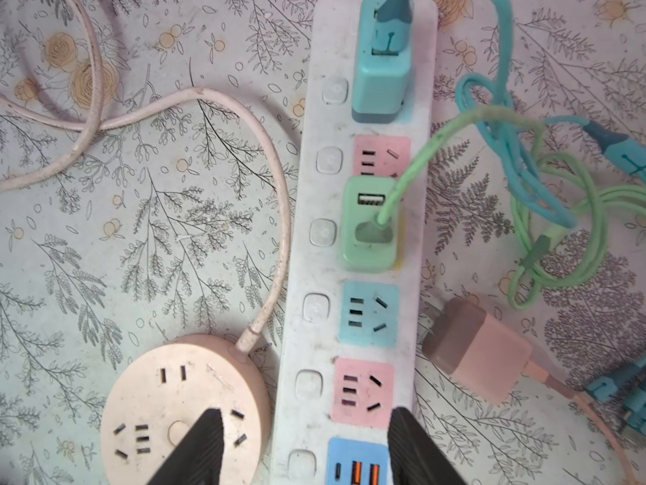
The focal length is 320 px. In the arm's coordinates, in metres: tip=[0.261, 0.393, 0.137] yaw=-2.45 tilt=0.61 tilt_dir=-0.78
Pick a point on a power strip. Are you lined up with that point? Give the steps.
Power strip: pixel (347, 368)
Spot straight below the gripper: (313, 363)
Offset right in the image ≈ 0.020 m
Offset up in the image ≈ -0.002 m
Image right, in the arm's axes = (cos(yaw), sin(yaw)) = (cos(-2.45), sin(-2.45)) = (-0.770, -0.638)
Image up, in the arm's axes = (-sin(yaw), cos(yaw)) = (0.638, -0.770)
Move = offset right · image right + offset up · image up = 0.020 · (-0.770, -0.638) + (-0.002) · (0.638, -0.770) = (-0.017, -0.011) m
Target = tip + move = (0.261, 0.393) + (-0.017, -0.011) = (0.244, 0.382) m
Length of the move = √((-0.017)² + (-0.011)²) = 0.02025 m
Lined up (within 0.02 m)? 0.02025 ≥ 0.02, so no
